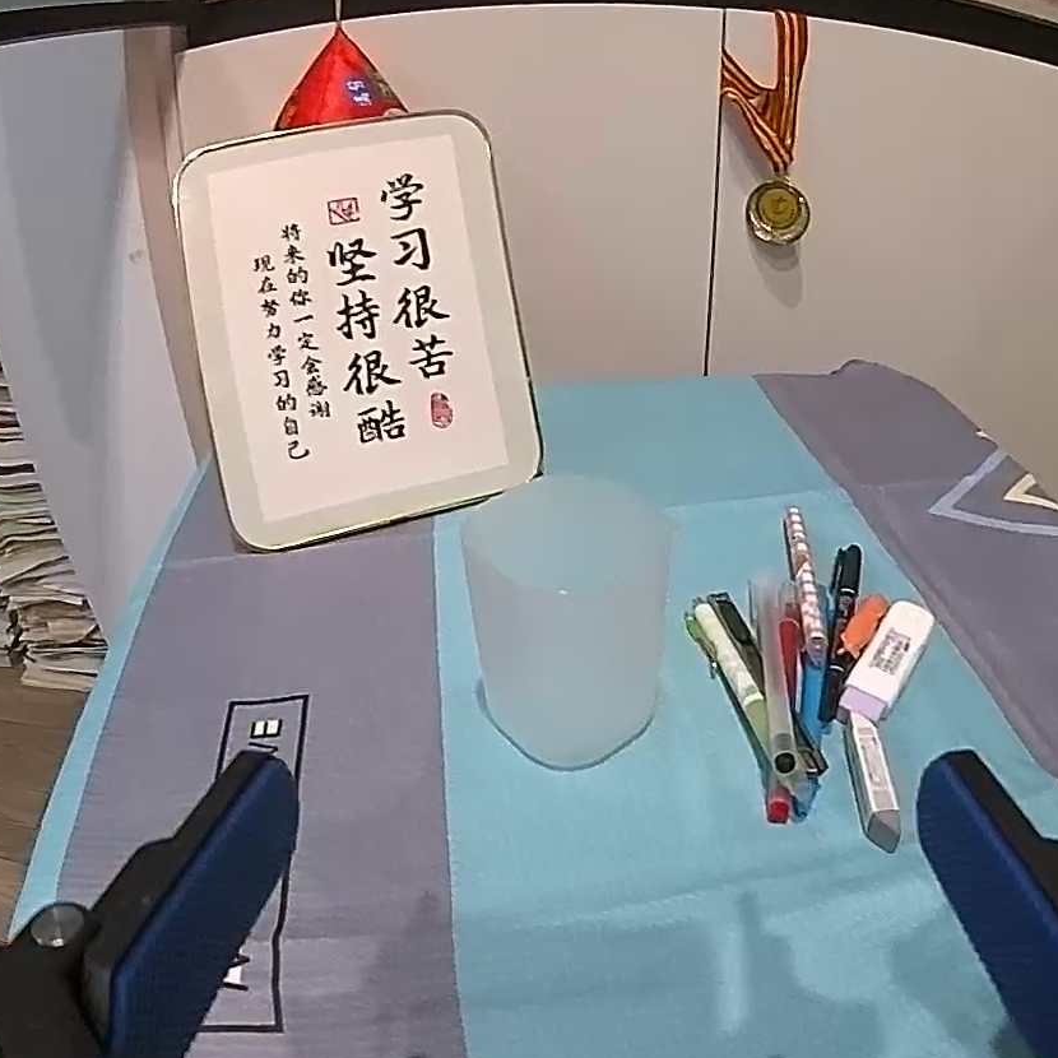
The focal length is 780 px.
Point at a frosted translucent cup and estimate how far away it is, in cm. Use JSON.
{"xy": [571, 620], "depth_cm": 25.9}
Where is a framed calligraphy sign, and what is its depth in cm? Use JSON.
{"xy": [361, 346], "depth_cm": 41.9}
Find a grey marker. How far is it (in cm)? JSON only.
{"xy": [871, 785], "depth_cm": 28.0}
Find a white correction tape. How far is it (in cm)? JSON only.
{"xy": [890, 658], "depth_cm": 33.7}
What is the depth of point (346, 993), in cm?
21.8
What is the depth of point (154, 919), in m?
0.066
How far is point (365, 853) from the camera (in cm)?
26.7
